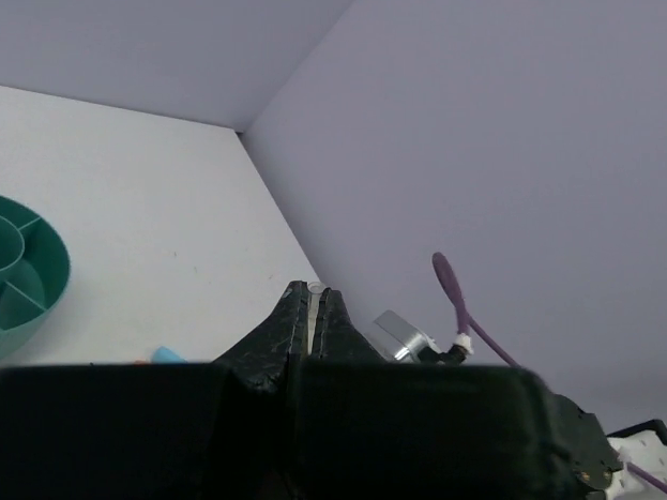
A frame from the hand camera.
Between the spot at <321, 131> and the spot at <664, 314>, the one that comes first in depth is the spot at <664, 314>.
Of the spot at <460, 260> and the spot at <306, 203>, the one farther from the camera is the spot at <306, 203>.
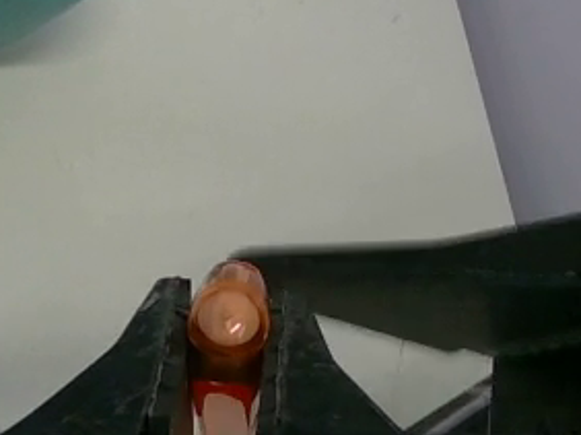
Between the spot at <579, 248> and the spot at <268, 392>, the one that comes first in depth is the spot at <268, 392>.
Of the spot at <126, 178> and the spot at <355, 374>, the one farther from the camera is the spot at <355, 374>.
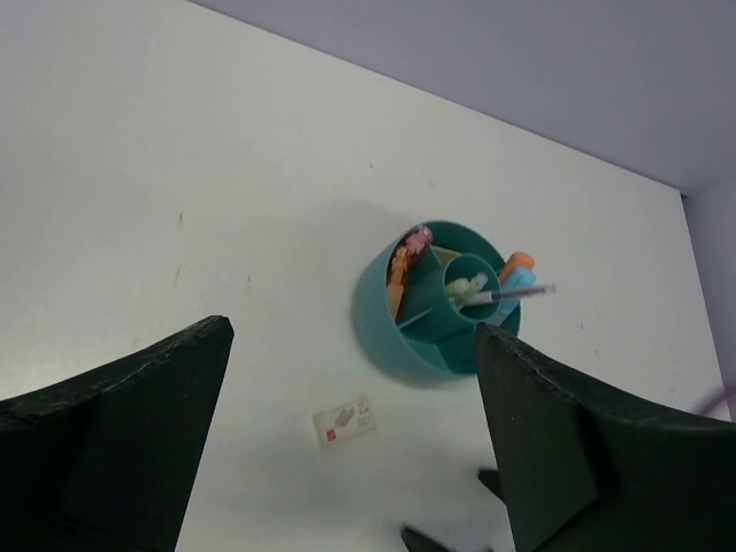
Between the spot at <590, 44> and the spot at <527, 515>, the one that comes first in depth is the spot at <527, 515>.
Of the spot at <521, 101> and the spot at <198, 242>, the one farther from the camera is the spot at <521, 101>.
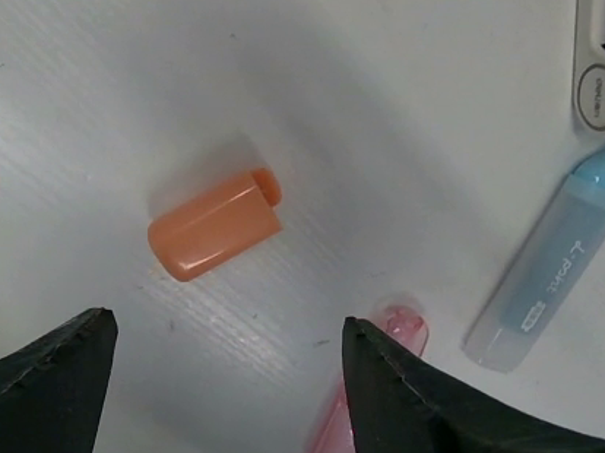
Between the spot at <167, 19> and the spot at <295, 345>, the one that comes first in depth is the spot at <167, 19>.
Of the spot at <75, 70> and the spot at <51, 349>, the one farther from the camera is the spot at <75, 70>.
